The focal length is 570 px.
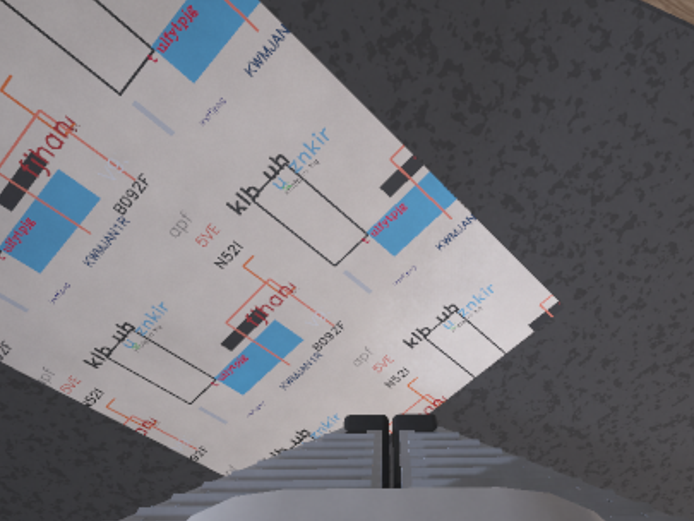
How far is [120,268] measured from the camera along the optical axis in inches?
10.53

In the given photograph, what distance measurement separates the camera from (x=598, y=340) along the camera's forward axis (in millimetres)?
307

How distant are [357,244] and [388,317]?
0.149 ft

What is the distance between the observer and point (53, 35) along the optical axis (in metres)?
0.221

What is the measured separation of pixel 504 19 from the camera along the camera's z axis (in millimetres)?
227

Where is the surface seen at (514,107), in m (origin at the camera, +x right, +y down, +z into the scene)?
(0.072, -0.064, 0.244)

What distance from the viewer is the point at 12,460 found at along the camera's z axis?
319mm

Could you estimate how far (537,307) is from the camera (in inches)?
11.56

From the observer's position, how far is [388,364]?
1.000 ft

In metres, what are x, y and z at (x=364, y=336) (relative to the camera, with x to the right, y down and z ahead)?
(0.010, 0.040, 0.295)

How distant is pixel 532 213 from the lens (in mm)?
268

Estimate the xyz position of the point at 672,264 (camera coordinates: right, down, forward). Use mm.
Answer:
(168, 3, 287)

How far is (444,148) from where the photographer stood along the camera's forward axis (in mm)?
250
